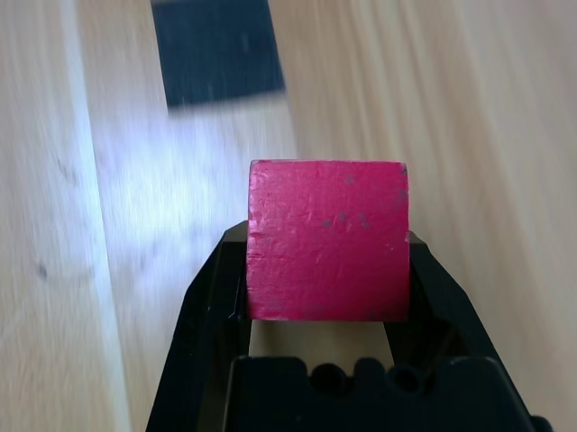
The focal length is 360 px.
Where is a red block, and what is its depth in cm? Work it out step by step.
Location: (328, 240)
Edge pixels: (246, 241), (408, 241)
Size in pixels = 408 - 246 = 162 px
Actual size ≈ 4.0 cm
Distance from the camera = focal length * actual size / size in pixels = 360 * 4.0 / 162 = 8.9 cm
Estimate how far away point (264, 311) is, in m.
0.09
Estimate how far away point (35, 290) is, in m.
0.13
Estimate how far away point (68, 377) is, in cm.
12.3
